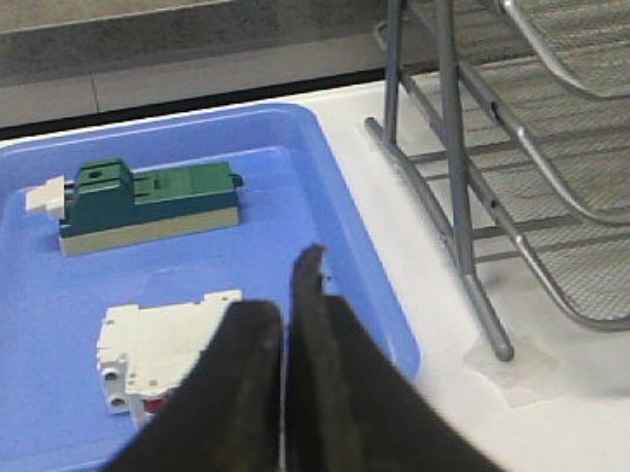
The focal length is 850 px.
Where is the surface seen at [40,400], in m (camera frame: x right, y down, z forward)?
(-0.146, 0.087, 0.460)

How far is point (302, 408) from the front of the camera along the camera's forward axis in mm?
102

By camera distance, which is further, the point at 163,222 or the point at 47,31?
the point at 47,31

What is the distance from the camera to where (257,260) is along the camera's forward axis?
0.55 meters

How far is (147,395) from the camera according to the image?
16.08 inches

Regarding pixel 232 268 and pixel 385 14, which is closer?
pixel 232 268

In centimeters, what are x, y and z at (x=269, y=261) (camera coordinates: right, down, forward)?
(-2.9, 1.6, 54.5)

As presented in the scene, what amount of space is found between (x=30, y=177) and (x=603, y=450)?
439 mm

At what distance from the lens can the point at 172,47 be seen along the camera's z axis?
0.70m

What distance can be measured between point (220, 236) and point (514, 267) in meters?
0.19

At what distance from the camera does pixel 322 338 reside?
0.10m

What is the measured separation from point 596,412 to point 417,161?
0.762ft

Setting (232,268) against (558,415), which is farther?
(232,268)

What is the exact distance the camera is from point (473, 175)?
473 mm

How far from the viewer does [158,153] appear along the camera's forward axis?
652 mm

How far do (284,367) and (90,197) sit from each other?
1.493 feet

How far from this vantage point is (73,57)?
69.1cm

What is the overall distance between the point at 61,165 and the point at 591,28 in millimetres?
400

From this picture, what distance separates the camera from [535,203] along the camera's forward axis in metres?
0.54

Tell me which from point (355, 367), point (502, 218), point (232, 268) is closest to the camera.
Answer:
point (355, 367)

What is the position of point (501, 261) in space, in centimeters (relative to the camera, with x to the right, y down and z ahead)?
(11.4, 1.5, 52.9)

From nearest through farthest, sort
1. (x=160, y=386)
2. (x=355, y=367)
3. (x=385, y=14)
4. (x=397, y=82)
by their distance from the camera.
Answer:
1. (x=355, y=367)
2. (x=160, y=386)
3. (x=397, y=82)
4. (x=385, y=14)
